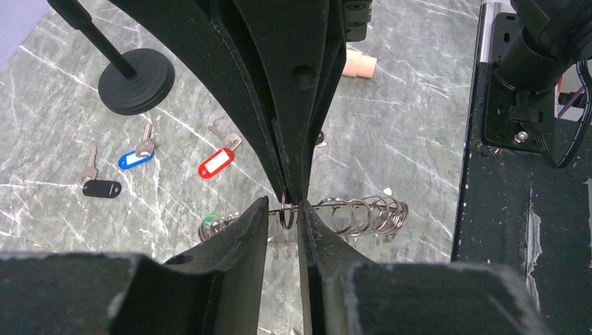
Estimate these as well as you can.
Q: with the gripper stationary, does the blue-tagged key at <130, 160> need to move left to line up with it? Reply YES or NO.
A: NO.
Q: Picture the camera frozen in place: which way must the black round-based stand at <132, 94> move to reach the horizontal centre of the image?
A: Right.
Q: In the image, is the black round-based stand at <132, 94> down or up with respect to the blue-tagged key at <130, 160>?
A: Up.
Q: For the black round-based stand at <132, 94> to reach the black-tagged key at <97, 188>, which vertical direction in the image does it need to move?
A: Down.
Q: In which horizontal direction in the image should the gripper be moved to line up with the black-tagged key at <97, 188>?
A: Left.
